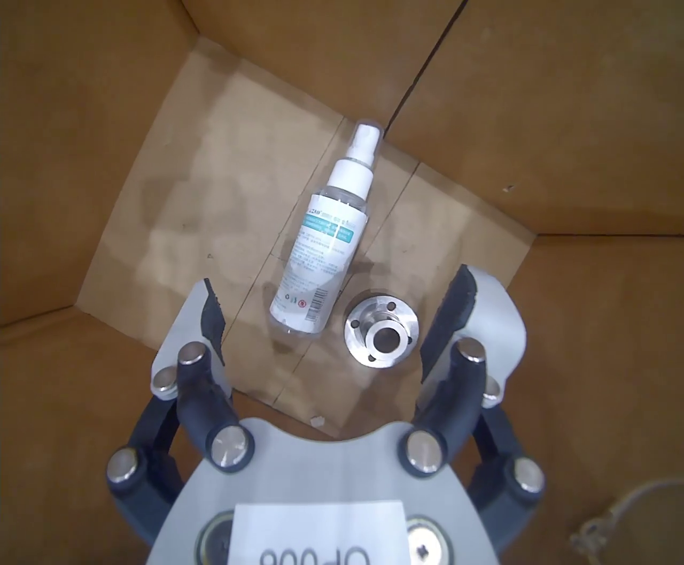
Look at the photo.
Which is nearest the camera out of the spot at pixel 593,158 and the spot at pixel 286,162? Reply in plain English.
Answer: The spot at pixel 593,158 sits closer.
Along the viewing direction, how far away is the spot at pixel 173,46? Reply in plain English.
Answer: Looks like 152 mm.
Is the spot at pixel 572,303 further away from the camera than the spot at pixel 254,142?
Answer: No
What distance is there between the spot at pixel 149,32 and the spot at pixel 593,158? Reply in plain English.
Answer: Best guess: 233 mm.
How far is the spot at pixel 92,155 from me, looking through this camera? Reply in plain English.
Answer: It's about 143 mm away.
